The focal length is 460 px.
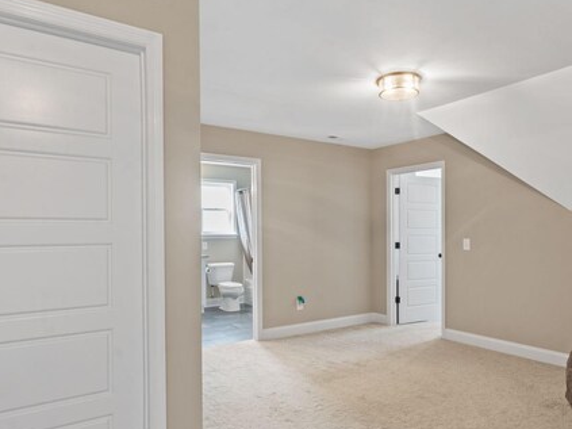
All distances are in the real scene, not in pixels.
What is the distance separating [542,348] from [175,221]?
3689mm

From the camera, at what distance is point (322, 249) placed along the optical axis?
18.0ft

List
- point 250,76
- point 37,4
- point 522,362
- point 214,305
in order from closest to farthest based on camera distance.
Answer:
point 37,4
point 250,76
point 522,362
point 214,305

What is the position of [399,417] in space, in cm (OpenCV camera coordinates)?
(73, 130, 289)

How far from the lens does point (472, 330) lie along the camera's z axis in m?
4.67

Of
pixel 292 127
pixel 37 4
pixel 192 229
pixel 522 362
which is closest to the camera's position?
pixel 37 4

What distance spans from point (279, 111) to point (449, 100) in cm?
148

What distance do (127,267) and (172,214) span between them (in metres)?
0.28

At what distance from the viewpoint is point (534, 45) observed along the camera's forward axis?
8.55 feet

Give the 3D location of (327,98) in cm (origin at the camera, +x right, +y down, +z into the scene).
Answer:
(35, -95, 377)

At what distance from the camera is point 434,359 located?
4.16 metres

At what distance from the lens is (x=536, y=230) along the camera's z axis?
4.15 m

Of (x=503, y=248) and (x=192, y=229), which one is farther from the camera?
(x=503, y=248)

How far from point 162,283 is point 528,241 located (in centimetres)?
361

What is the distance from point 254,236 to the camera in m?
5.01

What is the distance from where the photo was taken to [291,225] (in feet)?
17.2

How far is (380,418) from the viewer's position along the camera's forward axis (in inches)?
113

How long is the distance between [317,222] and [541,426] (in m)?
3.21

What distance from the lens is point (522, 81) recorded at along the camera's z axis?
316cm

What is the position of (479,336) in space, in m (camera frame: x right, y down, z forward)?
(1.98, 1.25, 4.59)

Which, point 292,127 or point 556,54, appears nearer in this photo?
point 556,54

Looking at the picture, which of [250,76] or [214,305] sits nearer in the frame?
[250,76]

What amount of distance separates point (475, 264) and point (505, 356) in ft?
3.10
